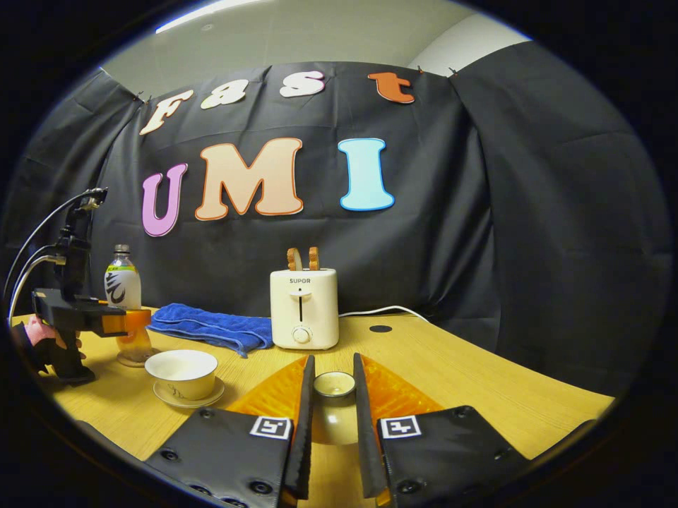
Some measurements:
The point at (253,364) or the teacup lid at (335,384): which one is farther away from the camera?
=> The point at (253,364).
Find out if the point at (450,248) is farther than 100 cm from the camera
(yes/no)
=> No.
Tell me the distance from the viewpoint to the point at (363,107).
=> 77.4 cm.
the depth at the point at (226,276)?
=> 71.8 cm.
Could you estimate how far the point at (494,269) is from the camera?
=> 59.4 cm.
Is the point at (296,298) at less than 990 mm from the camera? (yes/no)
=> Yes.
